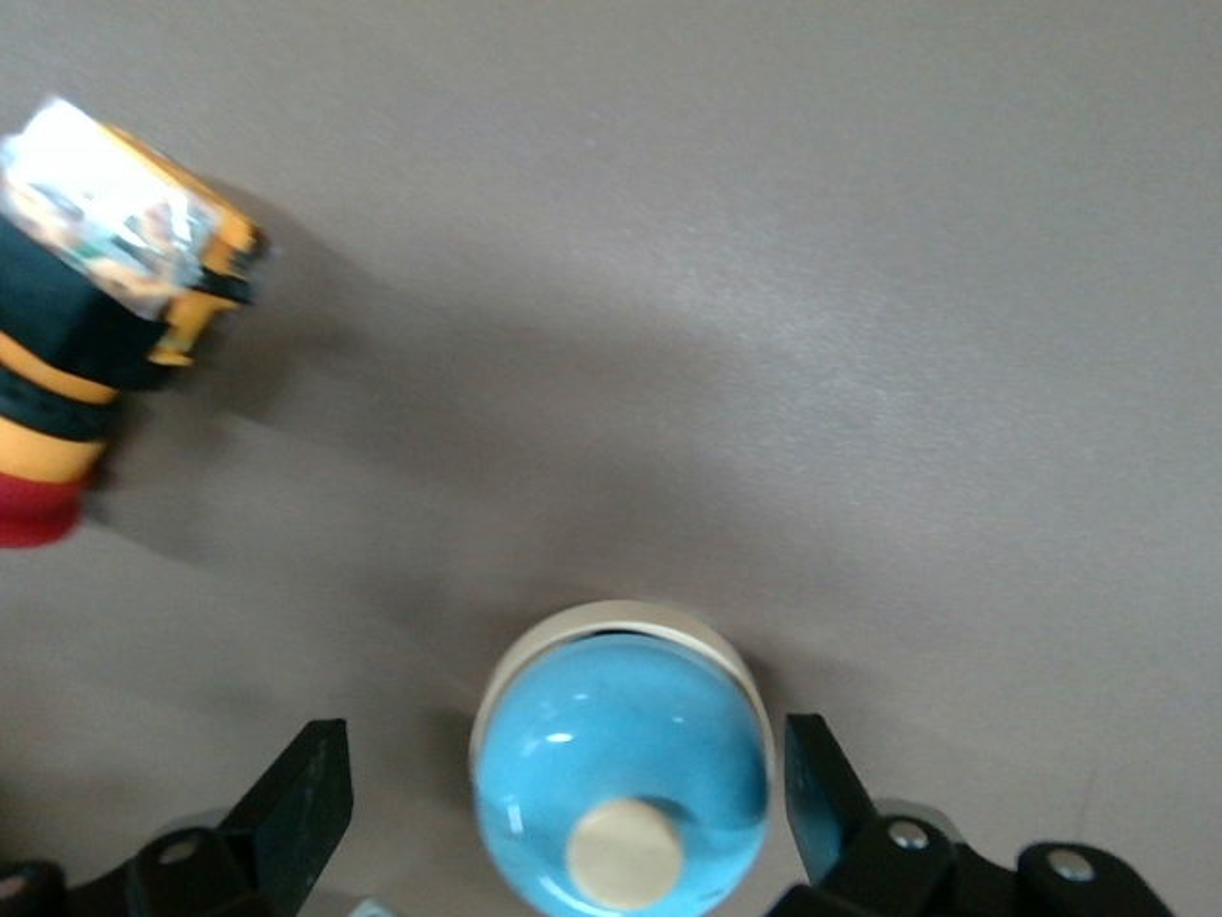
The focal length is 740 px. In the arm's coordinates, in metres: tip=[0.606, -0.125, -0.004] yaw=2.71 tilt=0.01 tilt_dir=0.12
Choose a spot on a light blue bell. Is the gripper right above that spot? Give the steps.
Light blue bell: pixel (621, 774)
Where the gripper would land: (566, 730)
Offset right in the image ≈ 0.011 m
Offset up in the image ≈ 0.009 m, after correcting for the viewing angle (in raw pixels, the point is below the landing spot)
Image right, in the arm's axes = (cos(yaw), sin(yaw)) = (cos(2.71), sin(2.71)) = (-0.908, 0.418)
Image up, in the arm's axes = (-sin(yaw), cos(yaw)) = (-0.418, -0.908)
Move = offset right × image right + offset up × image up = 0.011 × (-0.908, 0.418) + 0.009 × (-0.418, -0.908) = (-0.014, -0.004) m
Target = tip + move = (0.606, -0.125) + (-0.014, -0.004) = (0.592, -0.129) m
Length of the move = √((-0.014)² + (-0.004)²) = 0.015 m
Lined up (within 0.02 m)? 0.015 < 0.02, so yes
